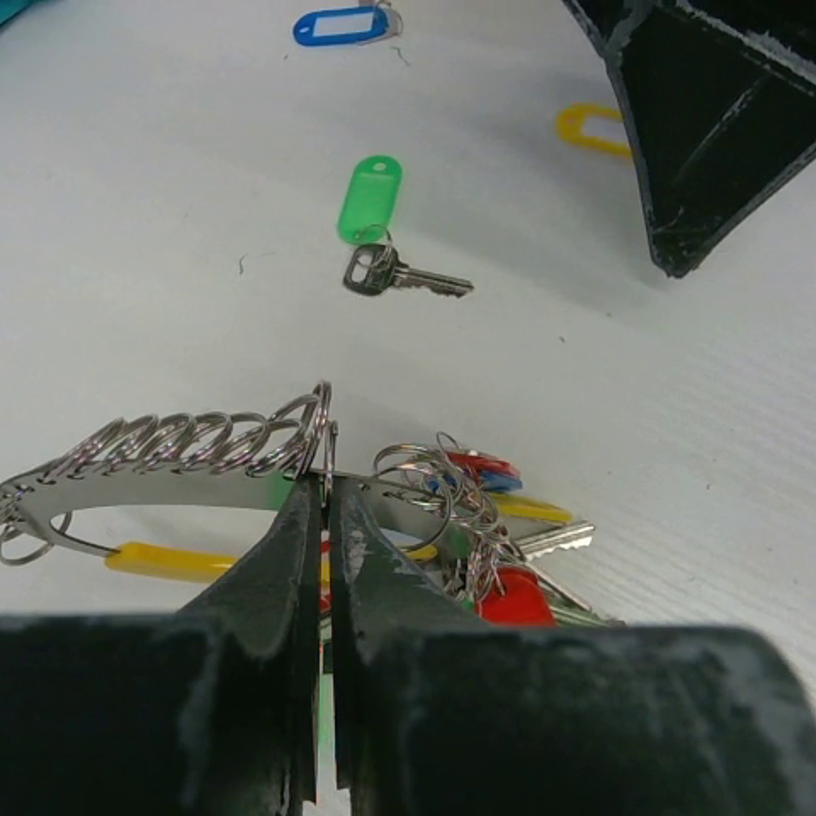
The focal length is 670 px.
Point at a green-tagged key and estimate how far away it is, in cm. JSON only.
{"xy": [378, 177], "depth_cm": 29.0}
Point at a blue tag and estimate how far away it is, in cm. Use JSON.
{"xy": [335, 26], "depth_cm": 33.3}
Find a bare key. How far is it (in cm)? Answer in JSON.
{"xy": [388, 272], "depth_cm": 27.1}
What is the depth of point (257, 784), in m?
0.056
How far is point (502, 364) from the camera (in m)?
0.249
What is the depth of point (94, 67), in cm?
35.3
